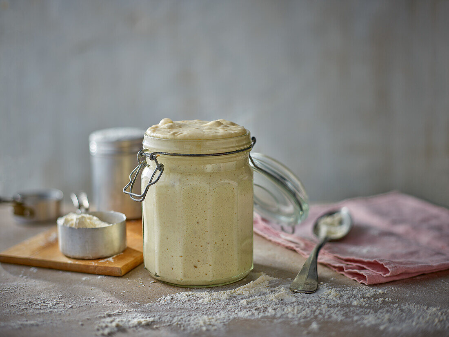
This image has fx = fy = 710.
real length of the metal flour shaker at pixel x=114, y=168? No need to be exact. A ruler laid along the metal flour shaker at pixel x=114, y=168 would read about 9 cm.
Quick check: how far is the glass jar at pixel x=209, y=207 from the metal flour shaker at pixel x=114, y=168? No need to be exact. distance from the glass jar at pixel x=209, y=207 to the metal flour shaker at pixel x=114, y=168 is roughly 19 cm
real length of the metal wire clasp at pixel x=161, y=167? No need to be exact. The true length of the metal wire clasp at pixel x=161, y=167, not its pixel size, is 12 cm.
What is the true length of the rising dough dome at pixel x=196, y=130, not its size in pixels? No need to be exact. The real-world length of the rising dough dome at pixel x=196, y=130 comes to approximately 9 cm.
Estimate the distance from the camera to the metal wire clasp at pixel x=161, y=167. No need to be exact. From the lens, the metal wire clasp at pixel x=161, y=167 is about 60 cm away.
What's the camera's distance to the rising dough dome at pixel x=196, y=130? No need to be exact. From the lens, the rising dough dome at pixel x=196, y=130 is about 60 cm away.
